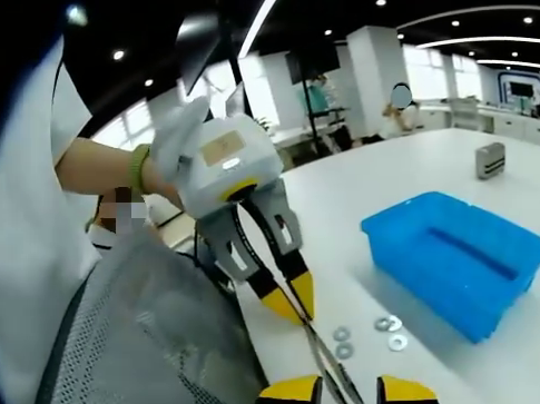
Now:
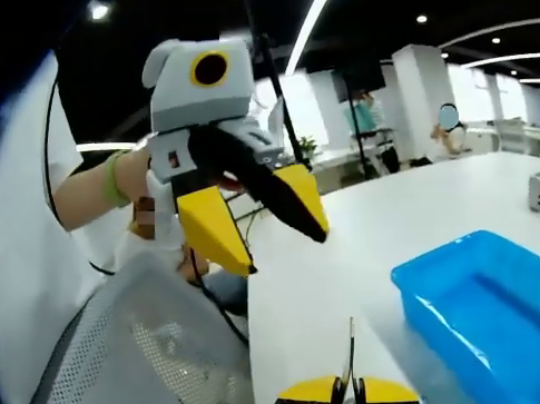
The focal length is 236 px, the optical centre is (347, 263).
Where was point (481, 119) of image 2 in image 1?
[434, 97]
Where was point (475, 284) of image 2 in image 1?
[429, 234]
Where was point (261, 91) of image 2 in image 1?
[218, 74]
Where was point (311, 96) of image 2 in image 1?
[263, 78]
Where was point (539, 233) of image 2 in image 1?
[485, 196]
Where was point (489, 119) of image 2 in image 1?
[442, 97]
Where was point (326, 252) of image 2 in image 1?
hidden
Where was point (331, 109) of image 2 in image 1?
[283, 91]
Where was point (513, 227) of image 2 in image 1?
[461, 192]
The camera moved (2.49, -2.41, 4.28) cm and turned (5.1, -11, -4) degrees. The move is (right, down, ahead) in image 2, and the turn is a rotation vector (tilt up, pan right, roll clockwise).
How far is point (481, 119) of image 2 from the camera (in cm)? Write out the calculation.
Same point in image 1: (434, 97)
Lens distortion: too large to triangulate
Estimated depth ≈ 411.0 cm
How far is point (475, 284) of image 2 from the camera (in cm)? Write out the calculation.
Same point in image 1: (429, 234)
Lens distortion: too large to triangulate
Estimated depth ≈ 22.2 cm
